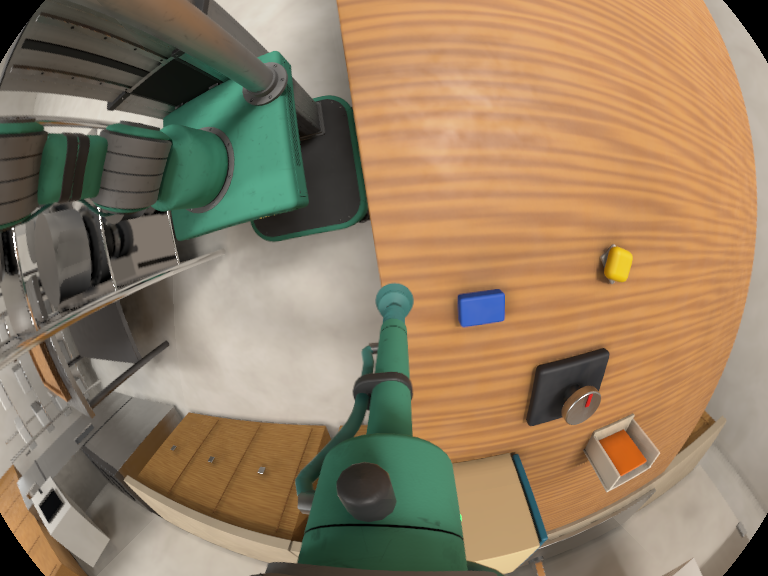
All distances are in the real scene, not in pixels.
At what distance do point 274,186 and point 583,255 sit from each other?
1.631 feet

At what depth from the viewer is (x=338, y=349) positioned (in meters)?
1.444

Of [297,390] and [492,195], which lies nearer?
[492,195]

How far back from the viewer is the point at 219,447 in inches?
55.10

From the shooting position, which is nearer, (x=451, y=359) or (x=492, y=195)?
(x=492, y=195)

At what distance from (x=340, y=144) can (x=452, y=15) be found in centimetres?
73.0

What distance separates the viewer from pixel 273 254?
4.246 ft

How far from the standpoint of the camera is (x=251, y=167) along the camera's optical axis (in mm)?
397

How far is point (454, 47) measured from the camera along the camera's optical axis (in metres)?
0.234

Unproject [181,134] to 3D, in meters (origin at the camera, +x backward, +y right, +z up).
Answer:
(-0.285, -0.316, 0.239)

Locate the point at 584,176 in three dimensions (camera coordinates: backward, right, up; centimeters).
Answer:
(-27.3, 27.5, 15.3)

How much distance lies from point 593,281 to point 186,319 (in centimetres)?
202.0

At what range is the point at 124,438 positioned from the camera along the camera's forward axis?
1253mm

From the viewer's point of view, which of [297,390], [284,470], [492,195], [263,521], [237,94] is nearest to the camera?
[492,195]

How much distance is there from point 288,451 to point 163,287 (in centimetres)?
137.5

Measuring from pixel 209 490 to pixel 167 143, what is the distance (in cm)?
178.8

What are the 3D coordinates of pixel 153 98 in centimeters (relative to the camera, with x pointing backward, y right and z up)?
(-27.9, -43.6, 35.8)

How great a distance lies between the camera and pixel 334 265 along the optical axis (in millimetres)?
1296

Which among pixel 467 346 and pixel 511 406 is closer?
pixel 467 346

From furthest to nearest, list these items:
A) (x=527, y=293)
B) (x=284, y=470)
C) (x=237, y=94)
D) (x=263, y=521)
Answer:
(x=284, y=470)
(x=263, y=521)
(x=237, y=94)
(x=527, y=293)

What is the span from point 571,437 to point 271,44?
6.526 feet

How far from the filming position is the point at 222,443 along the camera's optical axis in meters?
1.440

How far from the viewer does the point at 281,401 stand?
1607mm
